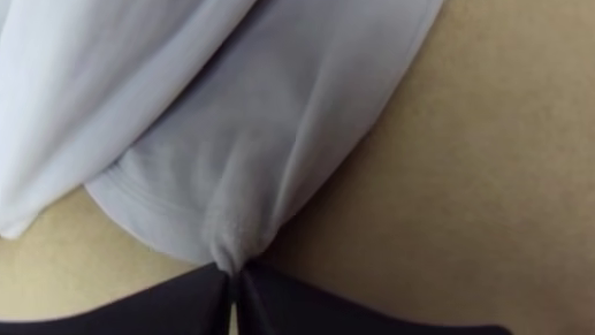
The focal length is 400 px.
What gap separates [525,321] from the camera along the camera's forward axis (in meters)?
0.08

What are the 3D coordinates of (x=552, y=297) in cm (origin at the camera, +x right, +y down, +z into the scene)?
(6.5, 3.2, 8.1)

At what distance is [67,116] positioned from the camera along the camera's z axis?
0.465 feet

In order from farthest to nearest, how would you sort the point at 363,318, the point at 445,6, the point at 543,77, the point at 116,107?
the point at 116,107, the point at 445,6, the point at 543,77, the point at 363,318

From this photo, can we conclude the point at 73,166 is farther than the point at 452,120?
Yes

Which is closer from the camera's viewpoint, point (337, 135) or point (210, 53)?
point (337, 135)

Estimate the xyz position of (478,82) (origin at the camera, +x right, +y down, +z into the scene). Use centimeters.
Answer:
(5.6, -2.5, 11.1)

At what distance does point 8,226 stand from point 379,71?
7.04 inches

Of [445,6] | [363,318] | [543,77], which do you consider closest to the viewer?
[363,318]

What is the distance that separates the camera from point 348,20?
0.432 ft

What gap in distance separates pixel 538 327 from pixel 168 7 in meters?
0.16

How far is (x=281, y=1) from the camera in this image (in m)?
0.14

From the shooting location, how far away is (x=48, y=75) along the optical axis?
0.14m

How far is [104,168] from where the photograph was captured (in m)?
0.15

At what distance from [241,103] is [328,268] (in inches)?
2.48

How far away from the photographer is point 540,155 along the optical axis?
9.6 cm

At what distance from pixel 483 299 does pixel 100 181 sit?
140 millimetres

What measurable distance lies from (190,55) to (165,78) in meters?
0.01

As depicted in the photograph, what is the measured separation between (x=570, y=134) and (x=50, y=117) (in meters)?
0.19

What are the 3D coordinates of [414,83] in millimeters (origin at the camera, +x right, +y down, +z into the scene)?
(37, -26, 118)

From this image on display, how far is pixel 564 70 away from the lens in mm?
101

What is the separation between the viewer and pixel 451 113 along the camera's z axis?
0.362 feet

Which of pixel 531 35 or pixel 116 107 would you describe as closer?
pixel 531 35
